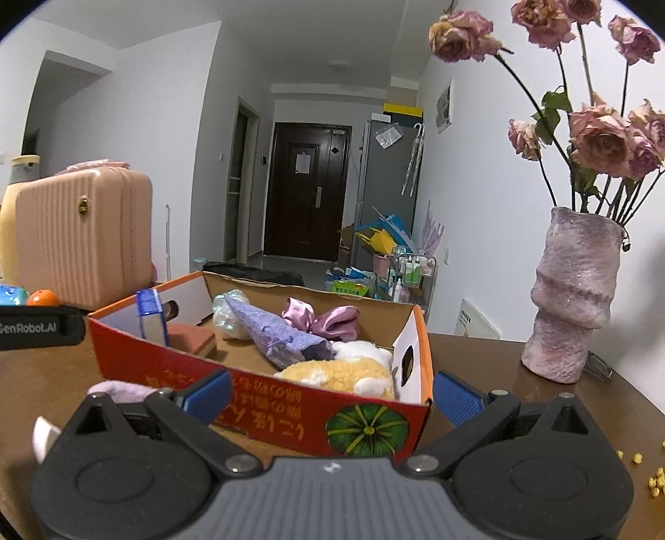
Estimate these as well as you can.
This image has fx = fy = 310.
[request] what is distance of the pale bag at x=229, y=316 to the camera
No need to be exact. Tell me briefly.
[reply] Around 38 cm.
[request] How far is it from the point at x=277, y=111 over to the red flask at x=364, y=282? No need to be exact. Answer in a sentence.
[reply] I don't see a red flask.
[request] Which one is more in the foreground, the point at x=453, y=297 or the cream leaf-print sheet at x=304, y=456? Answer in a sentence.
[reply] This photo doesn't show any cream leaf-print sheet.
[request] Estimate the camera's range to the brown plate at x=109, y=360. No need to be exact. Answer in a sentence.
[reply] This image doesn't seem to have a brown plate in it.
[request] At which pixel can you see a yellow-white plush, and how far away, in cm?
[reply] x=349, y=372, 25 cm
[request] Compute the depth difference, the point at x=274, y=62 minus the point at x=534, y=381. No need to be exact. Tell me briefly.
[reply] About 266 cm further away.
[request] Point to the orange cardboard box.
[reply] x=258, y=389
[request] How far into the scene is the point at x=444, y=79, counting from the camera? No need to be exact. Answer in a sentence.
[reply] The depth is 180 cm.
